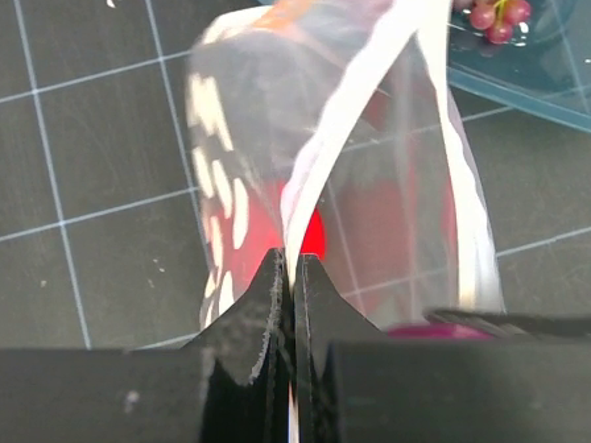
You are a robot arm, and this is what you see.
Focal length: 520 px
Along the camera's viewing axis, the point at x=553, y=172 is 0.40 metres out.
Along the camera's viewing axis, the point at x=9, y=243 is 0.40 metres out.
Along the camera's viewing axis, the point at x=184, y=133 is 0.40 metres out.
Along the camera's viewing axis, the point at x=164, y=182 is 0.40 metres out.
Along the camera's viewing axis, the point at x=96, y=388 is 0.03 metres out.
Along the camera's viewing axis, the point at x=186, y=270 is 0.40 metres out.
